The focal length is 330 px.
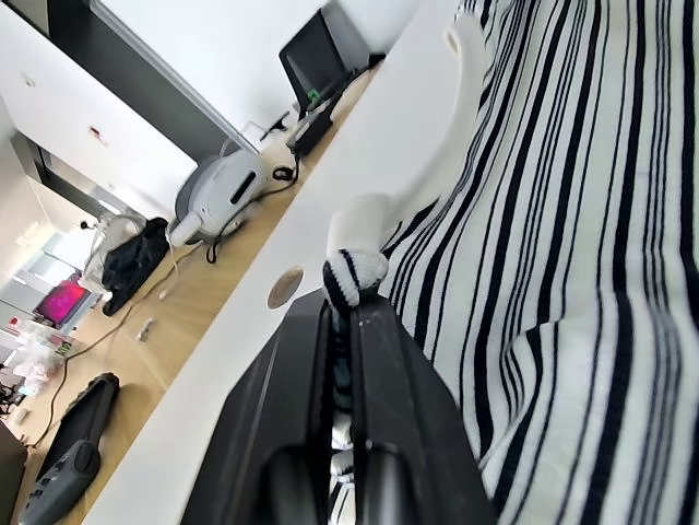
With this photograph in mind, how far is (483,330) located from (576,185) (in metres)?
0.088

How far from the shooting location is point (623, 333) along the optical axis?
0.114 metres

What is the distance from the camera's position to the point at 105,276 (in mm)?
1046

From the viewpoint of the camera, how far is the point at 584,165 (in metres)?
0.168

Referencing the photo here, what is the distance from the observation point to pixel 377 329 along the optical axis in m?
0.069

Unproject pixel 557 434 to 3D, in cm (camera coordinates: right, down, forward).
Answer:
(6.8, 5.1, 11.0)

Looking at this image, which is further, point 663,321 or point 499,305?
point 499,305

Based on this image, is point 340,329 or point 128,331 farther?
point 128,331

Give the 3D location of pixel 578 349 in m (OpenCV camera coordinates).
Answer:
(0.081, 0.025, 0.120)

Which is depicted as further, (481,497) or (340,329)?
(340,329)

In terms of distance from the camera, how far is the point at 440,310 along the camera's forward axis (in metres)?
0.174

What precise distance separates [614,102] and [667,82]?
23mm

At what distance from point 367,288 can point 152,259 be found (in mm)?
1047

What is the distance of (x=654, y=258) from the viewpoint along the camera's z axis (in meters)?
0.124

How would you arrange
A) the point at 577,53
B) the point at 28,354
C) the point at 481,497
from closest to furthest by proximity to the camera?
1. the point at 481,497
2. the point at 577,53
3. the point at 28,354

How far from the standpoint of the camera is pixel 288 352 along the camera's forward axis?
0.066 meters

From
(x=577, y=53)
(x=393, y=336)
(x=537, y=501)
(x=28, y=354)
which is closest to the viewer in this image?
(x=393, y=336)

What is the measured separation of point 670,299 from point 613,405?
1.68 inches

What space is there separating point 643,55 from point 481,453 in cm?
23.1

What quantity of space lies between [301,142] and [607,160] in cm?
48.6

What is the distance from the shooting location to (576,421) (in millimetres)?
109

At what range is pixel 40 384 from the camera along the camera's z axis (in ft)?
3.221

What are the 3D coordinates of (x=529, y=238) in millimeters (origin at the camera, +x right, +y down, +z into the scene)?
(88, -21, 165)
